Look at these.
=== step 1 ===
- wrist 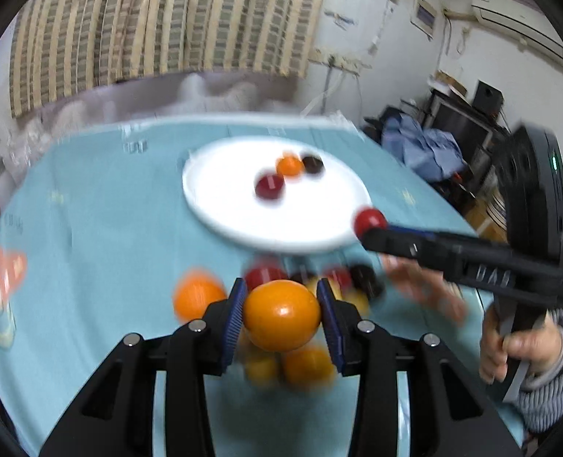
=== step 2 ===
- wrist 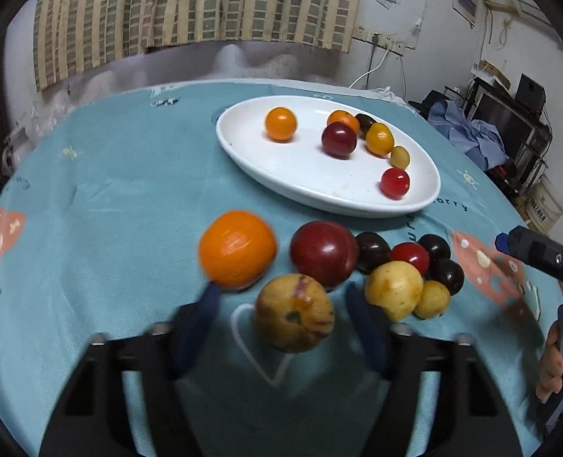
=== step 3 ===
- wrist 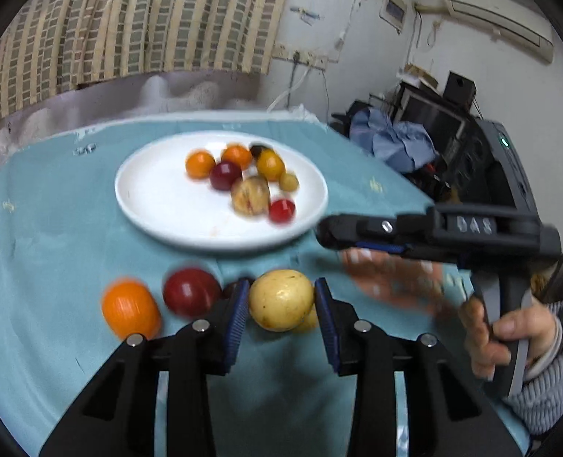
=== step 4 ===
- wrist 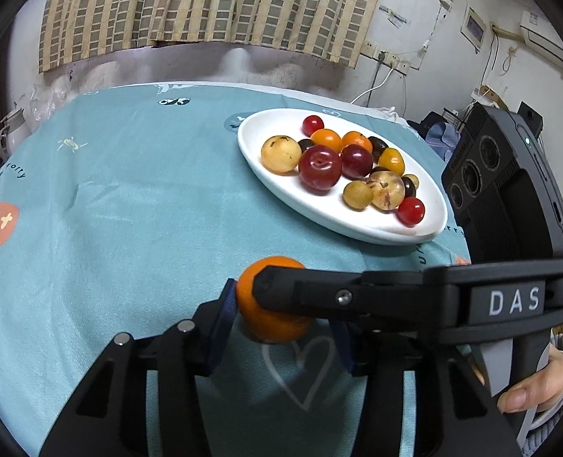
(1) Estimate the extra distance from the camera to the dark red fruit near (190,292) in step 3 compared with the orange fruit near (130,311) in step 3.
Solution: Approximately 2.5 centimetres.
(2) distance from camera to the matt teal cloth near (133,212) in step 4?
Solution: Approximately 14.7 centimetres.
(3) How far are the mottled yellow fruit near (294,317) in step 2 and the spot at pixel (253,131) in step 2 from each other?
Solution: Approximately 21.7 centimetres.
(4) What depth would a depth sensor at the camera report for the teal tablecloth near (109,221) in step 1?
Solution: Approximately 21.9 centimetres.
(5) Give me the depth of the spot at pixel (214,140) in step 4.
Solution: Approximately 24.1 centimetres.
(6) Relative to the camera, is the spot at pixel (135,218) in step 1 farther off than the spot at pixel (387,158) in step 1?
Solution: Nope.
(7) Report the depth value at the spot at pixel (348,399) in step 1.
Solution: Approximately 13.7 centimetres.
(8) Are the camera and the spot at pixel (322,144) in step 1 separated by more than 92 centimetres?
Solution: Nope.
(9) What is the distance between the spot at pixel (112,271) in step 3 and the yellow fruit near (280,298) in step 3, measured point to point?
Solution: Approximately 15.2 centimetres.
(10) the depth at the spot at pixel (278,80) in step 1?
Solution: Approximately 92.0 centimetres.
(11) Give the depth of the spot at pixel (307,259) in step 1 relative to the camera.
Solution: Approximately 24.1 centimetres.
